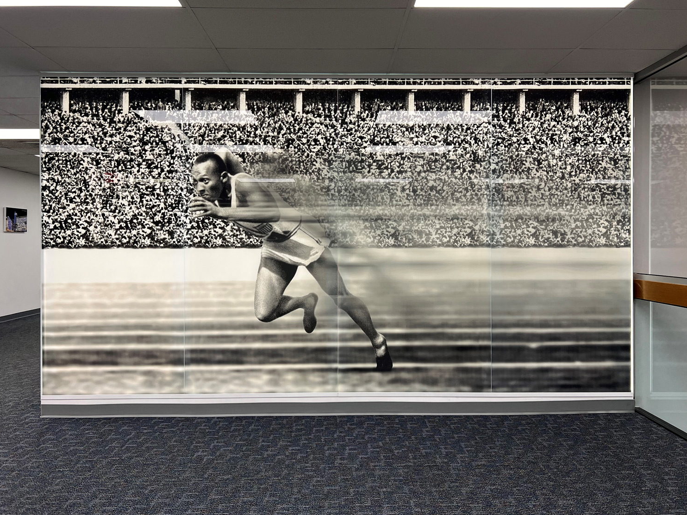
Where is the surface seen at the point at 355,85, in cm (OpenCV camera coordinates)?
(10, -146, 414)

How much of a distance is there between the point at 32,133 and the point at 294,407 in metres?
5.10

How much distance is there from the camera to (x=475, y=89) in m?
4.16

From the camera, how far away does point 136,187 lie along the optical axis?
4.12 m

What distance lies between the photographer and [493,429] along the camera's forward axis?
3.78 m

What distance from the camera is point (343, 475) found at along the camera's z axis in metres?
3.01

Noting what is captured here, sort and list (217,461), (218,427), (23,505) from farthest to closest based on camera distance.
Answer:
(218,427)
(217,461)
(23,505)

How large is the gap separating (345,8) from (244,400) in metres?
3.08

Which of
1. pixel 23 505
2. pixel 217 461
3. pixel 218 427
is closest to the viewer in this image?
pixel 23 505

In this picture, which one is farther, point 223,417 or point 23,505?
point 223,417

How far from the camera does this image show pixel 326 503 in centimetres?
270

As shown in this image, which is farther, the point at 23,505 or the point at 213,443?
the point at 213,443

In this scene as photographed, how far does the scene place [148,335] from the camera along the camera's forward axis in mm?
4154

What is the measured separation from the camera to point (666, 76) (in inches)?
154

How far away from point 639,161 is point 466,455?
2.86 metres

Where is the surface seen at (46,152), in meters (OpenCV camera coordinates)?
(-2.48, -0.88, 4.08)

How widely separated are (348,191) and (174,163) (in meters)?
1.49

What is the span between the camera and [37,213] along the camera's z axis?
33.3 feet

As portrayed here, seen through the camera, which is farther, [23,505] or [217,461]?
[217,461]

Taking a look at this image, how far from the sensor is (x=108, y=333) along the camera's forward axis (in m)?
4.15

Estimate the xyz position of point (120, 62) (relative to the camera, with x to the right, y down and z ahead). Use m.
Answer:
(-1.76, -1.55, 3.86)

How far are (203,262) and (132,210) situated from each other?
2.42 ft

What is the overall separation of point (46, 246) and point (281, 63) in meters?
2.49
